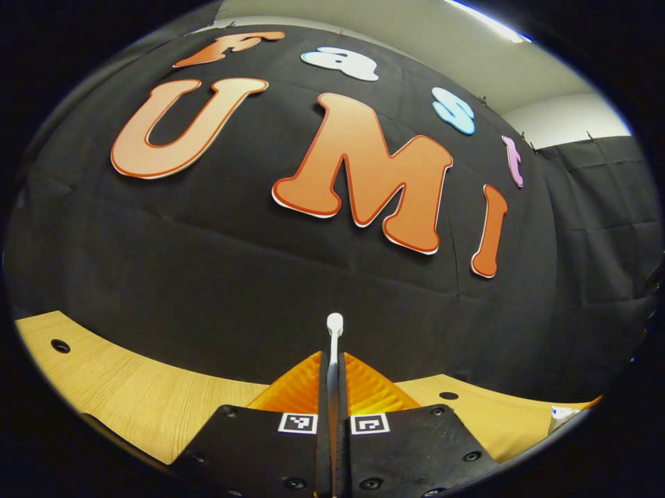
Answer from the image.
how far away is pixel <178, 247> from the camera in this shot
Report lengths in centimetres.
about 31.4 centimetres
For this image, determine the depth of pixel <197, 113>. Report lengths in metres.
about 0.307 metres
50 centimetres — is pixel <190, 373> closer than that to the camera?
yes
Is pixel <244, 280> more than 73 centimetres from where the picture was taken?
no
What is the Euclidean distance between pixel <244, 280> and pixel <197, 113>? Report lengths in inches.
about 15.9 inches
